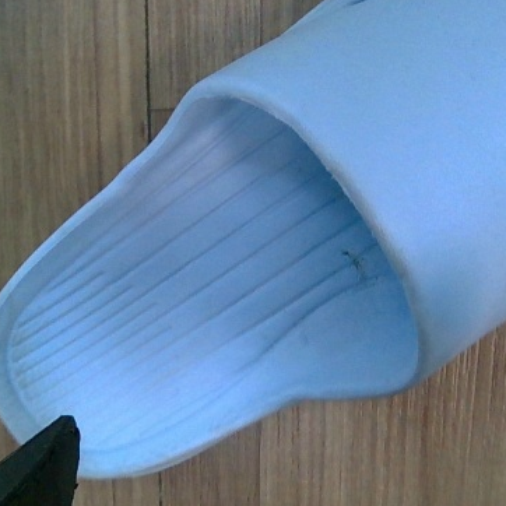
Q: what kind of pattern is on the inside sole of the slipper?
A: long lengthwise grooves
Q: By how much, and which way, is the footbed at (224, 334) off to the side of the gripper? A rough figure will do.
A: Probably 2 centimeters left.
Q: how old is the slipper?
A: i can't tell its age from a photo.
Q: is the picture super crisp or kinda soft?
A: it's a bit soft and grainy, though the main shapes are still clear.
